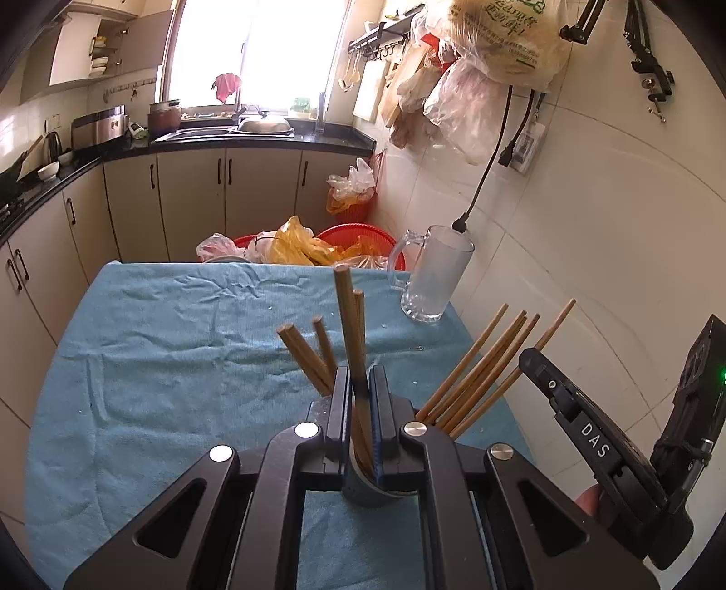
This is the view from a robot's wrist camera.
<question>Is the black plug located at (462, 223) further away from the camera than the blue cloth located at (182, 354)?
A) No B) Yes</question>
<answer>B) Yes</answer>
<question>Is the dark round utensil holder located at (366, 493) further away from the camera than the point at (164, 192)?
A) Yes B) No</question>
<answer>B) No</answer>
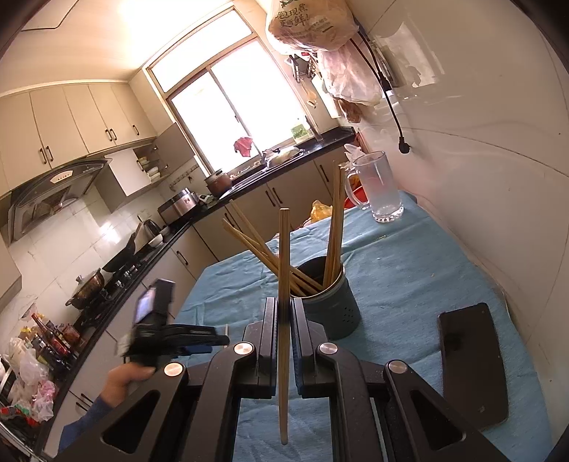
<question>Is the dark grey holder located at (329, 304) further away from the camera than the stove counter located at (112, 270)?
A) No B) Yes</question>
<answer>A) No</answer>
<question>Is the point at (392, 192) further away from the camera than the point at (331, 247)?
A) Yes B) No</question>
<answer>A) Yes</answer>
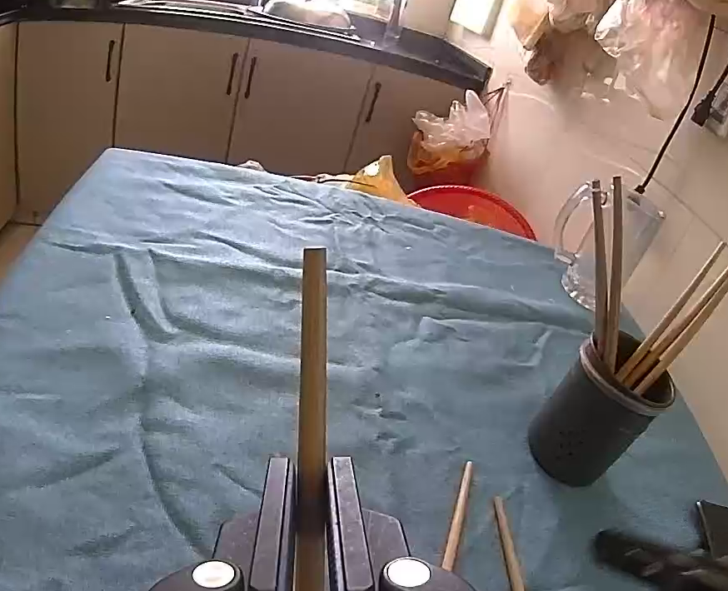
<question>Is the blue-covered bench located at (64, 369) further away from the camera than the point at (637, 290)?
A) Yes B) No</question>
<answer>B) No</answer>
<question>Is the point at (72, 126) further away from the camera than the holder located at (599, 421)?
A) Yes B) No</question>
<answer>A) Yes</answer>
